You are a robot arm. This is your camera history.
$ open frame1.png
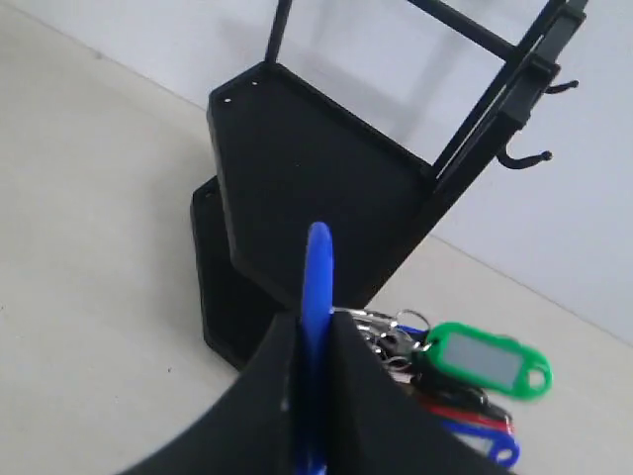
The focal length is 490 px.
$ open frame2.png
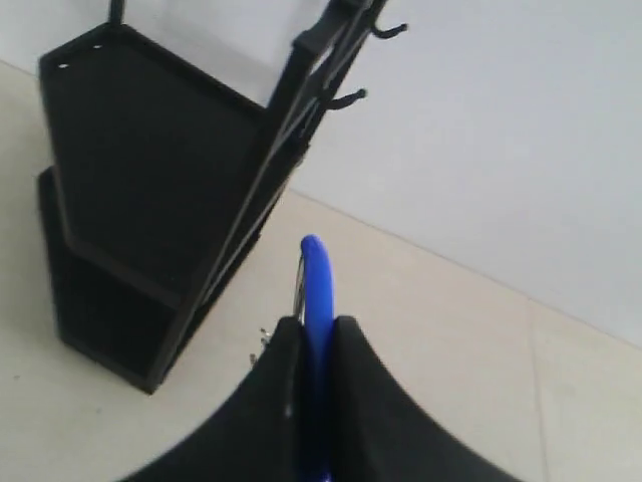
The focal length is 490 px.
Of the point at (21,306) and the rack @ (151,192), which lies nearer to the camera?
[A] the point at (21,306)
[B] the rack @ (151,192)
[B]
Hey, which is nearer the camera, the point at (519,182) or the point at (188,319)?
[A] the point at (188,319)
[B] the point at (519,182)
[A]
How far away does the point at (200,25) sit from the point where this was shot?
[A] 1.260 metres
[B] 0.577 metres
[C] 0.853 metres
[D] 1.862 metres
[B]
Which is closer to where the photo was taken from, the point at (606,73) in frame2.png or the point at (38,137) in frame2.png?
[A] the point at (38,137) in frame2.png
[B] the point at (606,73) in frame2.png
[B]
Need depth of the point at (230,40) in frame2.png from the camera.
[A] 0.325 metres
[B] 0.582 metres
[B]
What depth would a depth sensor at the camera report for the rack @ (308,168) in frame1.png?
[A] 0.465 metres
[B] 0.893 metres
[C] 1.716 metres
[A]
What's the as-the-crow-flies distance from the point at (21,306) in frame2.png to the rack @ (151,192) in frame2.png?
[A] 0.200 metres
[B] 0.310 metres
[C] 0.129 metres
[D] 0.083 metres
[A]
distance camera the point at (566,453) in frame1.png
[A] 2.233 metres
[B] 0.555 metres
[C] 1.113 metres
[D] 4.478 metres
[B]
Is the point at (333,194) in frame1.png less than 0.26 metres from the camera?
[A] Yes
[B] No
[B]
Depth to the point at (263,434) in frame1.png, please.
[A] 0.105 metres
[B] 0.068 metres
[B]
